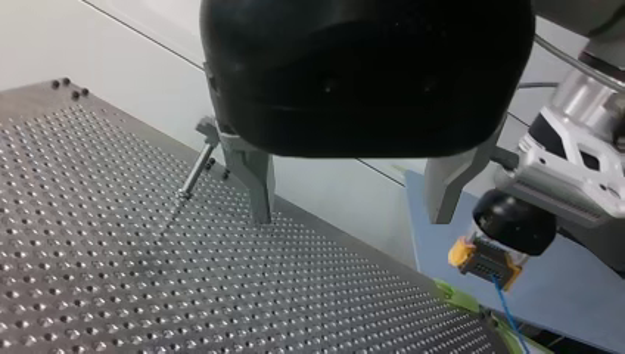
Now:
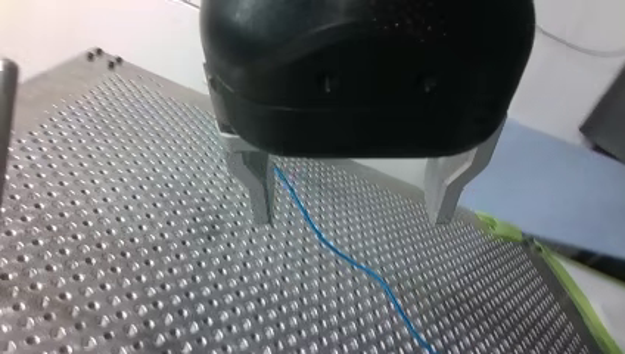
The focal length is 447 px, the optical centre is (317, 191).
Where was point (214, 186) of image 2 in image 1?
[154, 222]
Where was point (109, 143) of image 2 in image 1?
[48, 167]
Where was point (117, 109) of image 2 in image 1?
[68, 136]
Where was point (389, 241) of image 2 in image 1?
[336, 298]
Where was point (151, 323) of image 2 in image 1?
out of view
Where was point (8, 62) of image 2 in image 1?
out of view
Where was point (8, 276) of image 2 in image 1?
out of view
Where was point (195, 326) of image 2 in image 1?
out of view
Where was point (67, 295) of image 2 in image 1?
out of view
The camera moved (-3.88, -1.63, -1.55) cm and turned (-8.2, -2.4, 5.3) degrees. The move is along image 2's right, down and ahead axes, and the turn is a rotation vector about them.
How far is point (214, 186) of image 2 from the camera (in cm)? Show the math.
Match in image 1: (154, 222)
Lens distortion: small
With the camera's turn undone = (154, 222) rotated by (8.2, 2.4, -5.3) degrees = (176, 172)
Parallax in x = 176 - 214 = -38 px
Pixels from centre = 176 - 317 = -141 px
Depth = (focal length * move right - pixels from centre * move ahead) / parallax = (447 * (-3.88) - (-141) * (-1.55)) / (-38) = (-1734.36 - 218.55) / (-38) = -1952.91 / (-38) = 51.4 cm
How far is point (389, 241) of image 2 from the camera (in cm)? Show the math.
Match in image 1: (336, 298)
Lens distortion: small
With the camera's turn undone = (336, 298) rotated by (8.2, 2.4, -5.3) degrees = (361, 229)
Parallax in x = 361 - 389 = -28 px
Pixels from centre = 361 - 317 = 44 px
Depth = (focal length * move right - pixels from centre * move ahead) / parallax = (447 * (-3.88) - 44 * (-1.55)) / (-28) = (-1734.36 - (-68.2)) / (-28) = -1666.16 / (-28) = 59.5 cm
